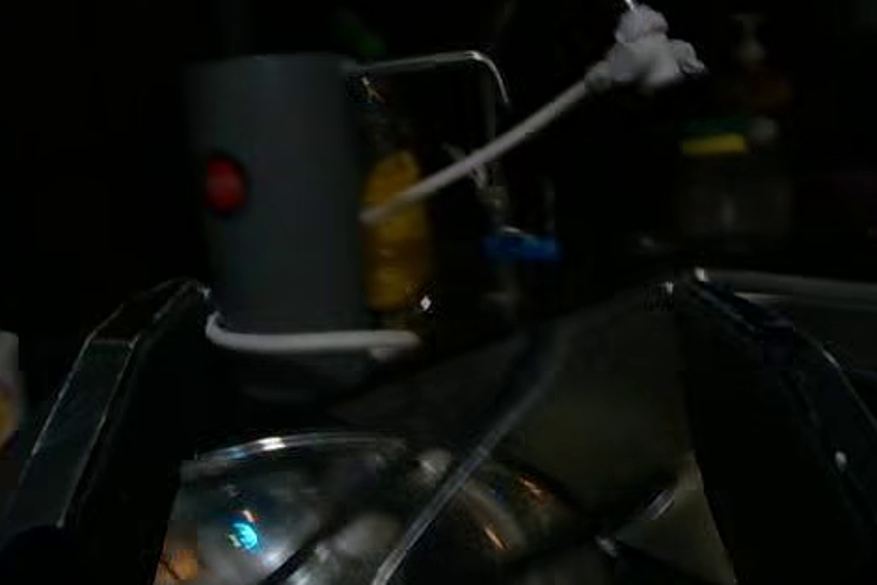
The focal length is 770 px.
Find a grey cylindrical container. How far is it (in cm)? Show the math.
Location: (270, 118)
Opposite edges: (203, 198), (357, 190)
Apparent size = sqrt((357 - 203)^2 + (198 - 190)^2) = 154 px
Real size ≈ 11.2 cm
Distance from the camera = focal length * real size / apparent size = 770 * 11.2 / 154 = 56.0 cm
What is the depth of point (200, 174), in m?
0.543
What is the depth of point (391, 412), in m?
0.578
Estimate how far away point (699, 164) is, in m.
0.953
